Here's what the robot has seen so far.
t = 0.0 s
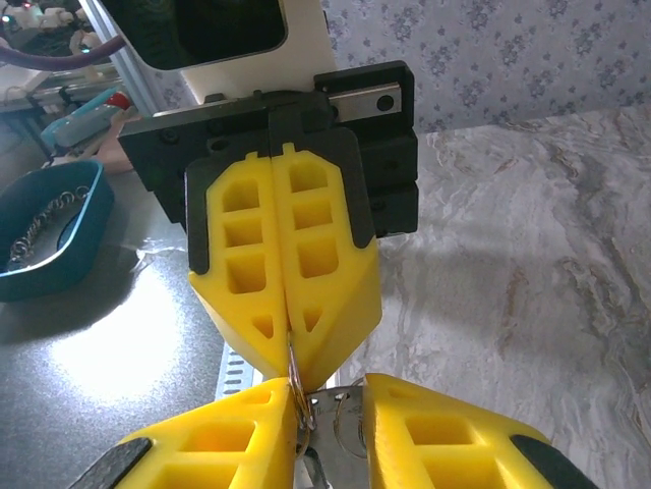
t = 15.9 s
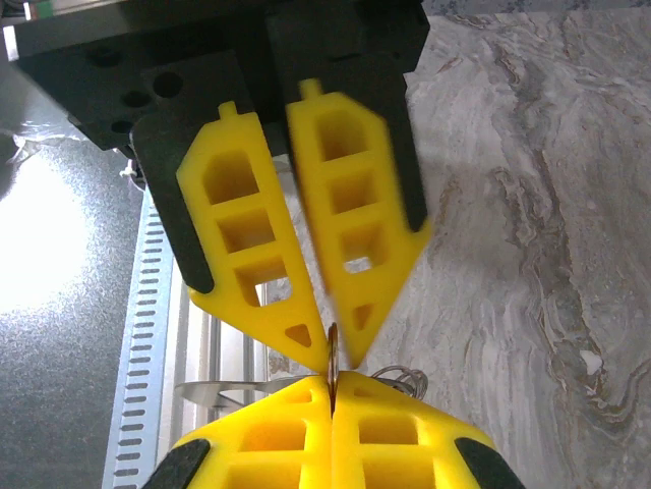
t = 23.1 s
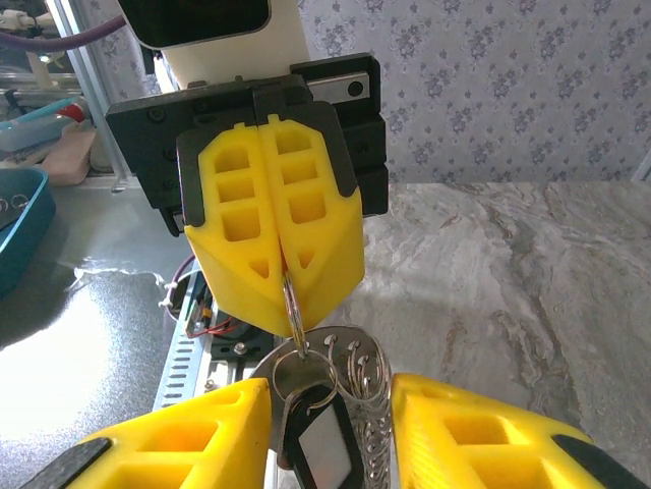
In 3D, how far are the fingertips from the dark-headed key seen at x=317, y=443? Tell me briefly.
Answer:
Something like 2.3 centimetres.
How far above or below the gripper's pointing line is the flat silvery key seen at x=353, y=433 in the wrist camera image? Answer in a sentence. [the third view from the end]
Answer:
The flat silvery key seen at x=353, y=433 is 1.0 centimetres down.
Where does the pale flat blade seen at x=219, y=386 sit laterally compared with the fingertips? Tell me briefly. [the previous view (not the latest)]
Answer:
Estimate: 9.3 centimetres left.
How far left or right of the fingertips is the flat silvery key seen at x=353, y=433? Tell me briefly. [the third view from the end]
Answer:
Maybe 0.5 centimetres right.
